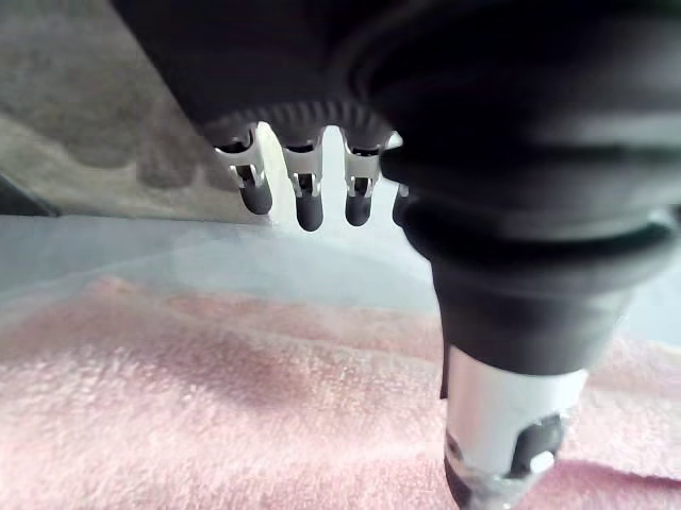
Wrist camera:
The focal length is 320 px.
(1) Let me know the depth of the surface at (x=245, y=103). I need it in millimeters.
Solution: 82 mm
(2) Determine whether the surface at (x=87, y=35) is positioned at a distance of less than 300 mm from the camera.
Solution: Yep
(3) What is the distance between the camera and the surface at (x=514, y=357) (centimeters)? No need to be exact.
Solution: 7 cm
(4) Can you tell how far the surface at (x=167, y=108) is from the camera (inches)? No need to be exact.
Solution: 6 in
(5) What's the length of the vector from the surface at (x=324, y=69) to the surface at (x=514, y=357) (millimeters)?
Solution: 74 mm
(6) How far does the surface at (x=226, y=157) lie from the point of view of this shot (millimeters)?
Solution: 134 mm
